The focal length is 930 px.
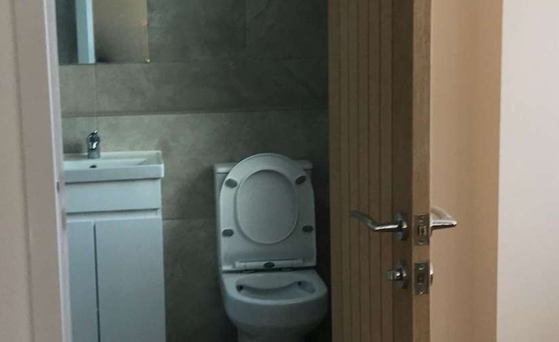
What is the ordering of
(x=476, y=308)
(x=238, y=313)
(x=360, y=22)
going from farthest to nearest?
(x=238, y=313) → (x=476, y=308) → (x=360, y=22)

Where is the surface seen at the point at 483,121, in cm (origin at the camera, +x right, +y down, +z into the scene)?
(51, -12, 233)

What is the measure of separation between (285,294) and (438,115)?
1.38 m

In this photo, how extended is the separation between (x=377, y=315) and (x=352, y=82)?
54cm

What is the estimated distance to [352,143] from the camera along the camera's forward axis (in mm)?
2173

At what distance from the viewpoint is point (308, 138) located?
3.92m

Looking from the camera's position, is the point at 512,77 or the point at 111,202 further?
the point at 111,202

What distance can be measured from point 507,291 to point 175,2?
2.04m

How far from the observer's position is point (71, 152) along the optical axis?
3.79 m

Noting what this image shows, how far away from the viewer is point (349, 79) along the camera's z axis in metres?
2.19

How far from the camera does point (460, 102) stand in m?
2.38

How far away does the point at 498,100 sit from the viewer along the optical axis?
2244mm

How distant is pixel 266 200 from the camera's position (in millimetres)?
3705

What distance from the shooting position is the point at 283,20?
3.85 m

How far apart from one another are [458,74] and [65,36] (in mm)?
1919

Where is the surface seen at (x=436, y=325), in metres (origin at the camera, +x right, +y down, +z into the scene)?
(0.41, 0.41, 2.44)

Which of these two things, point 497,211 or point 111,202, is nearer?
point 497,211

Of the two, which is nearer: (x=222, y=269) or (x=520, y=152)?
(x=520, y=152)

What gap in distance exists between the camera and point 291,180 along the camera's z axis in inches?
146

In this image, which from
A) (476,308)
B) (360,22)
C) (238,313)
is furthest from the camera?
(238,313)

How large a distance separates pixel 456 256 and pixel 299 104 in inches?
63.2

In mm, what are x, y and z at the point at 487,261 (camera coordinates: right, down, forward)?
(523, 228, 2345)

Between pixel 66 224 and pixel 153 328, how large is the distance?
1.05m
